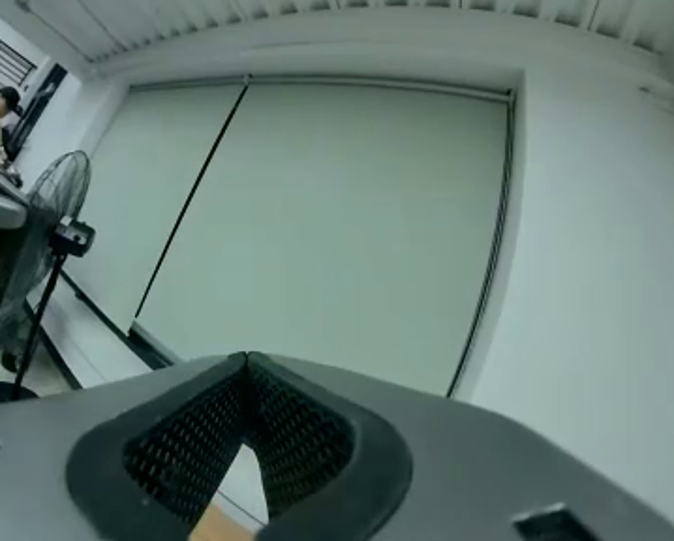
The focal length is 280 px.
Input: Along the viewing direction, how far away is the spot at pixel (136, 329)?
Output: 151.9 cm
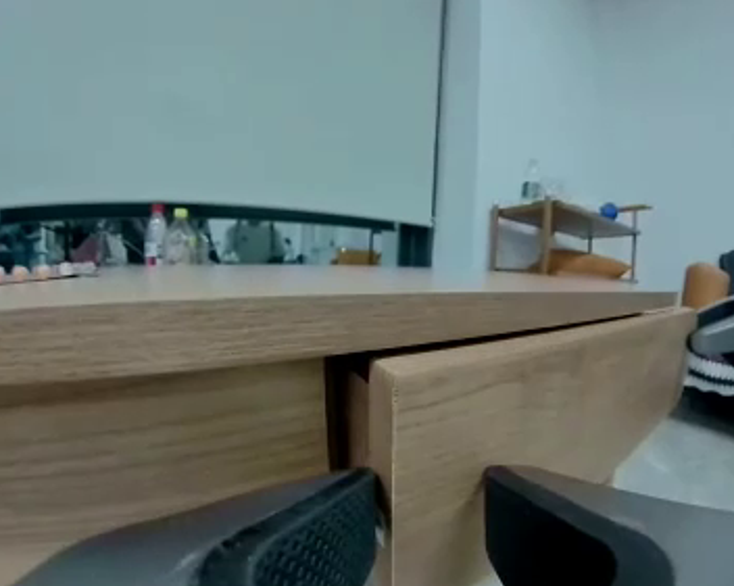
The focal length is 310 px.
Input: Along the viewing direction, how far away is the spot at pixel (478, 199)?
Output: 104.5 cm
